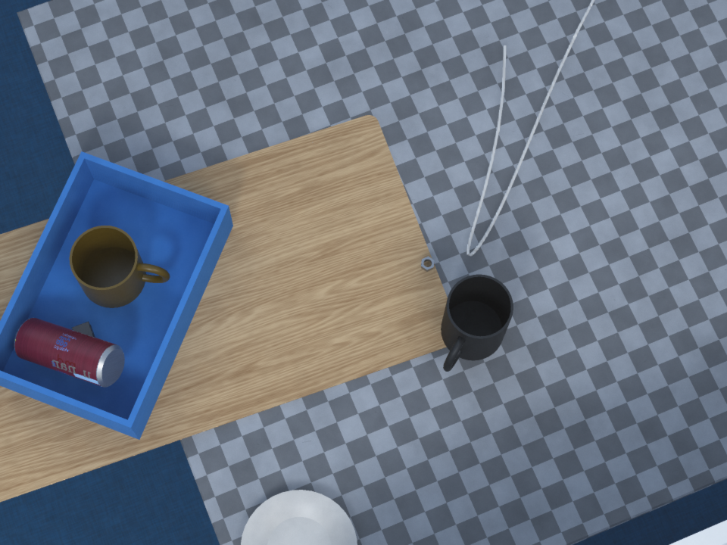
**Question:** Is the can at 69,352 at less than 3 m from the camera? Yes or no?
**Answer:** Yes

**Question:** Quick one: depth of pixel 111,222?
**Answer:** That's 1.86 m.

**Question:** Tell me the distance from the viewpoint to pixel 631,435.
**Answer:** That's 1.79 m.

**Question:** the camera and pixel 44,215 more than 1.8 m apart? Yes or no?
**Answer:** Yes

